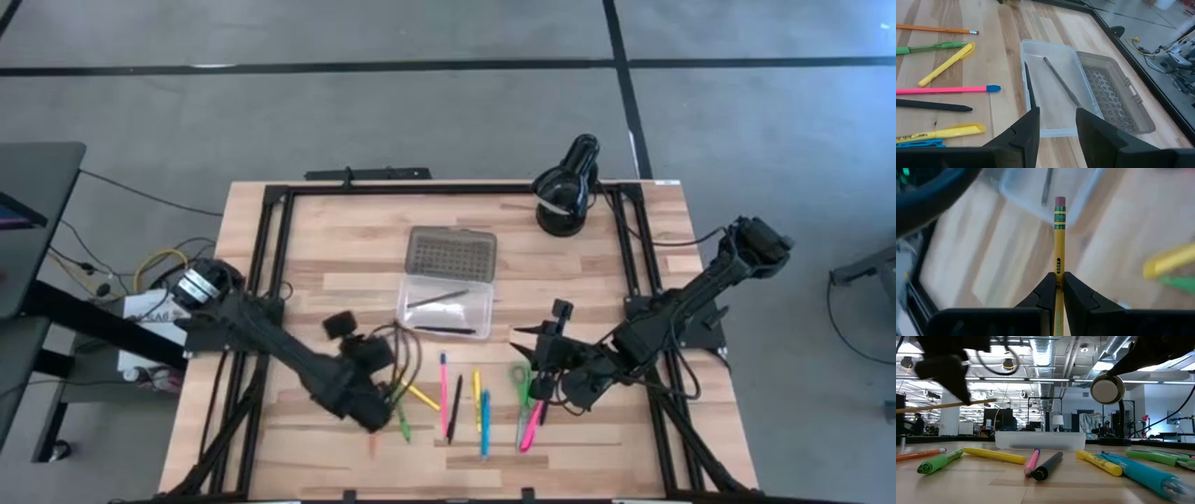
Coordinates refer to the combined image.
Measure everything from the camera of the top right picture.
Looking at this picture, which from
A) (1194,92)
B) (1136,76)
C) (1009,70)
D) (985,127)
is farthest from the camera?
(1194,92)

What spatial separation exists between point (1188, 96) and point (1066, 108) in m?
2.83

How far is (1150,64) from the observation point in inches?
101.91

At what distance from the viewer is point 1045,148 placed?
25.8 centimetres

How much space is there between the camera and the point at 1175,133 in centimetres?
39.5

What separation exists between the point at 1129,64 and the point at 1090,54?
19.6cm

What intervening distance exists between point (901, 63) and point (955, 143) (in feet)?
0.55

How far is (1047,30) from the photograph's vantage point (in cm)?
49.6

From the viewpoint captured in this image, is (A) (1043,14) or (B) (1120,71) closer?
(B) (1120,71)

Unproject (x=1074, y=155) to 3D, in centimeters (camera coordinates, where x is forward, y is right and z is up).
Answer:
(26.9, 4.8, -11.7)

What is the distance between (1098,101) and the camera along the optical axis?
365 mm

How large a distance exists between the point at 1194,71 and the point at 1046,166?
3.51m

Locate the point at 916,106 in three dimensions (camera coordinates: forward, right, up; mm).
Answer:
(226, -180, -32)

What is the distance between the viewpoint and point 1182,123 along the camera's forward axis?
0.41 meters

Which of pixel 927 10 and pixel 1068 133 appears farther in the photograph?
pixel 927 10

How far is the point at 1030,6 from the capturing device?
21.93 inches

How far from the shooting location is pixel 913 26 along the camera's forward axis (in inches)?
12.57
